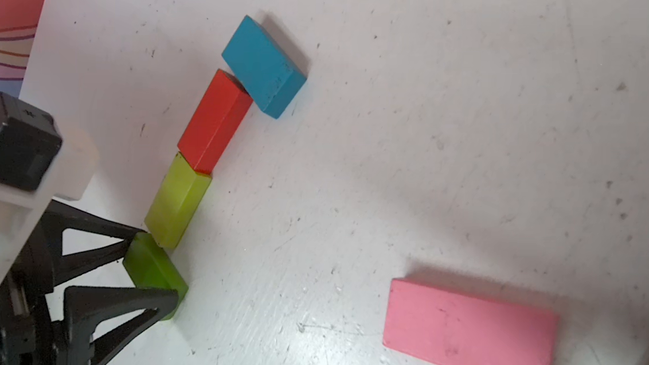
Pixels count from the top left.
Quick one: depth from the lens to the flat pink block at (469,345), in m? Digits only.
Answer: 0.15
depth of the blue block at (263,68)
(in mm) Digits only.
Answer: 235
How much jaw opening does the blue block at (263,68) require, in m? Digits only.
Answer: 0.03
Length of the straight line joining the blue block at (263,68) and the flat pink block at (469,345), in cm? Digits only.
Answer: 18
